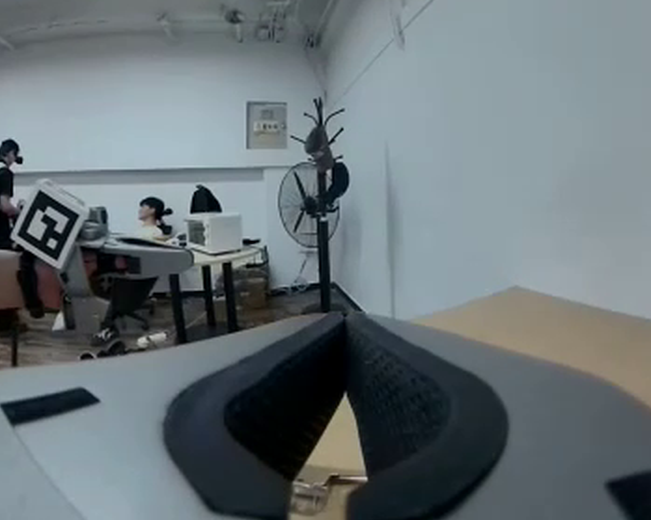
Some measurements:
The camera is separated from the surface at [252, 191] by three hundred seventeen centimetres.
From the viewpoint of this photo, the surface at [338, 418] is fifty centimetres away.
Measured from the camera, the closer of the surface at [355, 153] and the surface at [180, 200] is the surface at [355, 153].
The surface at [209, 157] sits two hundred ninety-three centimetres from the camera.
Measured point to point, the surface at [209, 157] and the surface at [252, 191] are sixty-three centimetres apart.
